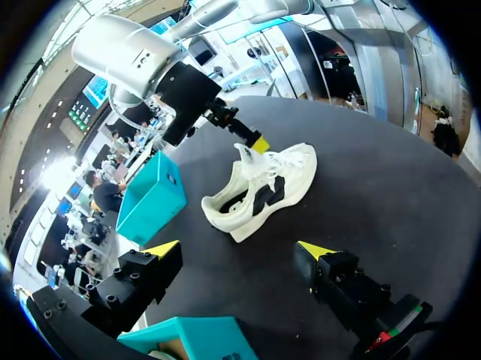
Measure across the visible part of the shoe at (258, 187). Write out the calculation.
Physical size: about 20.9 cm
Endpoints: (230, 235), (280, 152)
Size in pixels = sqrt((280 - 230)^2 + (235 - 152)^2) = 97 px
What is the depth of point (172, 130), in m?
0.196
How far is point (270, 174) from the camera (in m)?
0.305
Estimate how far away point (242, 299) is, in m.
0.255
